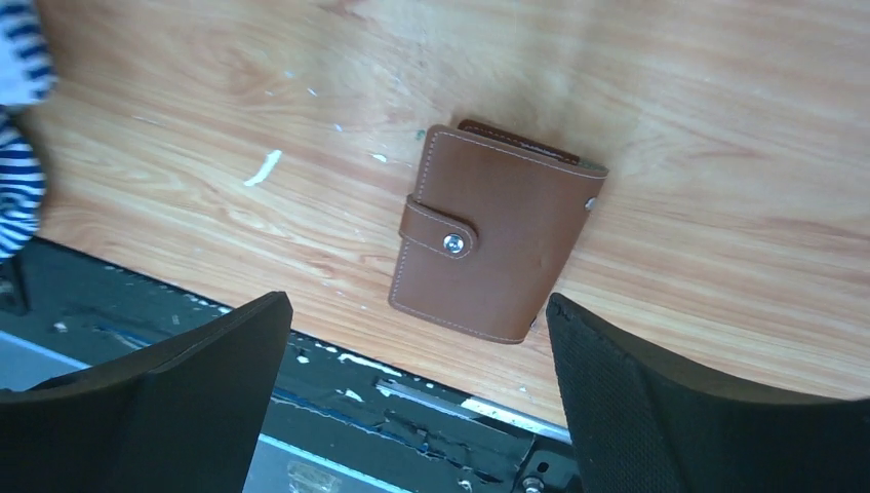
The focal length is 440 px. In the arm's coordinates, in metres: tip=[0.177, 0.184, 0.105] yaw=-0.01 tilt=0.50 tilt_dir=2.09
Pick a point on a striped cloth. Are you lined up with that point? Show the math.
Striped cloth: at (28, 77)
Going straight down, the gripper lands at: (457, 225)
Offset right in the image ≈ -0.221 m
Offset up in the image ≈ 0.063 m
Image right, in the arm's axes = (cos(yaw), sin(yaw)) = (cos(-0.01), sin(-0.01)) = (1.000, -0.010)
Image up, in the arm's axes = (-sin(yaw), cos(yaw)) = (0.010, 1.000)
Move = offset right × image right + offset up × image up = -0.221 × (1.000, -0.010) + 0.063 × (0.010, 1.000) = (-0.220, 0.065) m
Target = tip + move = (0.177, 0.184) + (-0.220, 0.065) = (-0.043, 0.249) m
Length of the move = √((-0.220)² + 0.065²) = 0.229 m
Lined up (within 0.02 m)? 0.229 ≥ 0.02, so no
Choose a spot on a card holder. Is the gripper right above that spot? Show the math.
Card holder: at (500, 202)
Going straight down, the gripper lands at: (457, 225)
Offset right in the image ≈ 0.019 m
Offset up in the image ≈ 0.011 m
Image right, in the arm's axes = (cos(yaw), sin(yaw)) = (cos(-0.01), sin(-0.01)) = (1.000, -0.010)
Image up, in the arm's axes = (-sin(yaw), cos(yaw)) = (0.010, 1.000)
Move = offset right × image right + offset up × image up = 0.019 × (1.000, -0.010) + 0.011 × (0.010, 1.000) = (0.019, 0.011) m
Target = tip + move = (0.177, 0.184) + (0.019, 0.011) = (0.196, 0.195) m
Length of the move = √(0.019² + 0.011²) = 0.022 m
Lined up (within 0.02 m)? 0.022 ≥ 0.02, so no
